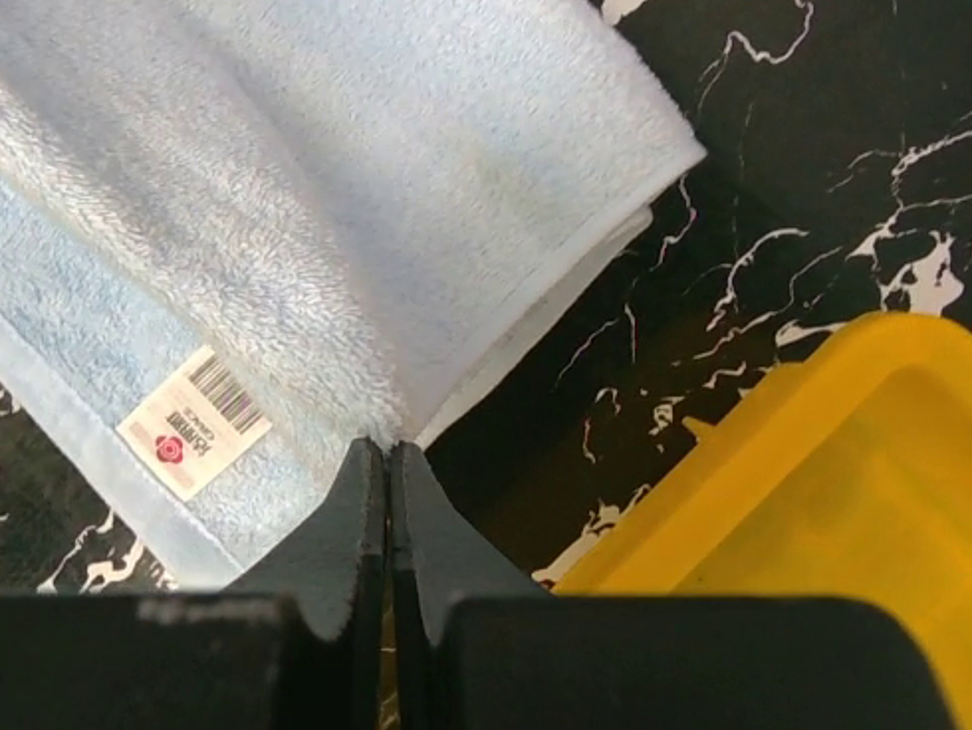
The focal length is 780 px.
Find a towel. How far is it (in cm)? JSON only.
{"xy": [298, 123], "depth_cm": 20.8}
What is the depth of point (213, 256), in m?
0.164
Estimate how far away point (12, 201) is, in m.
0.223
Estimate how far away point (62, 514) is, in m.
0.238
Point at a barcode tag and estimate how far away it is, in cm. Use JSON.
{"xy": [197, 421], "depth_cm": 22.2}
